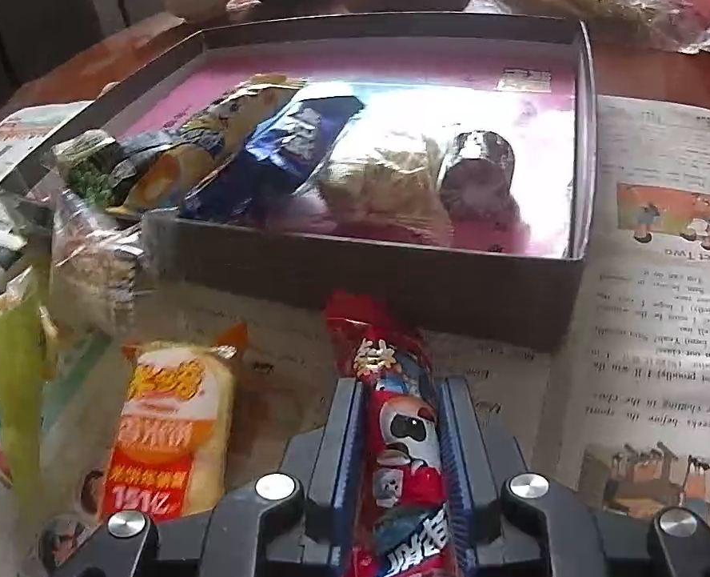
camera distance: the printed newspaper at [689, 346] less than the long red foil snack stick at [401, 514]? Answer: Nope
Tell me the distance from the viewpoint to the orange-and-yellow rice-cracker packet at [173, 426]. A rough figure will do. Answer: 0.13m
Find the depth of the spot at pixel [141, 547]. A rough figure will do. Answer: 0.07m
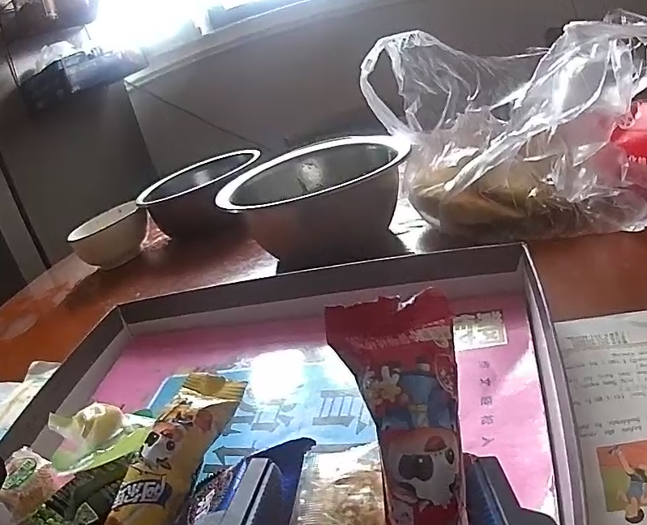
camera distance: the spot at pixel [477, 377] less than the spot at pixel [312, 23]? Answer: Yep
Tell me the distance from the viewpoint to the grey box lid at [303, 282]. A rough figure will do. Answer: 0.32m
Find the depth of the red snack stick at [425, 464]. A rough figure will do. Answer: 0.11m
